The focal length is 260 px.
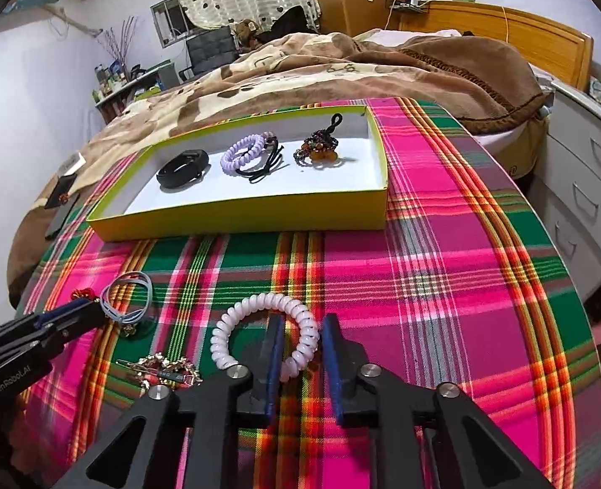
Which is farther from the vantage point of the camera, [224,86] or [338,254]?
[224,86]

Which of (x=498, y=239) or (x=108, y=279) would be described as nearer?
(x=498, y=239)

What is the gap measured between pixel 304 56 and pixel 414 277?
1.072 m

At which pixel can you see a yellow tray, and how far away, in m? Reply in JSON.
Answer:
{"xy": [244, 216], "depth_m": 0.169}

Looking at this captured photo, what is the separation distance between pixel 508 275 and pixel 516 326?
3.5cm

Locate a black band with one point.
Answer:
[182, 168]

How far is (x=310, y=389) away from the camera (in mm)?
106

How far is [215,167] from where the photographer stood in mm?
259

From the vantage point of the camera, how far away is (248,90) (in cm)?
66.8

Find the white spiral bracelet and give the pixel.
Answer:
(265,334)

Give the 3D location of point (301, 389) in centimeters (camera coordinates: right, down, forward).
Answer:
(0.1, 6.7, 10.7)

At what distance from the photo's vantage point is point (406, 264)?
0.465ft

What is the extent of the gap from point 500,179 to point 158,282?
0.299 meters

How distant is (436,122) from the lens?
263 millimetres

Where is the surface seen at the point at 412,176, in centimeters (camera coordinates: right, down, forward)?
(9.3, -5.7, 19.6)

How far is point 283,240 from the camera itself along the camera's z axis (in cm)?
17.2

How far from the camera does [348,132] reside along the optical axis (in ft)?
0.835

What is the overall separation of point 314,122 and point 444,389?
10.32 inches

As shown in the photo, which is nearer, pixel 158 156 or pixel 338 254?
pixel 338 254

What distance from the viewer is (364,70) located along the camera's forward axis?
0.709m
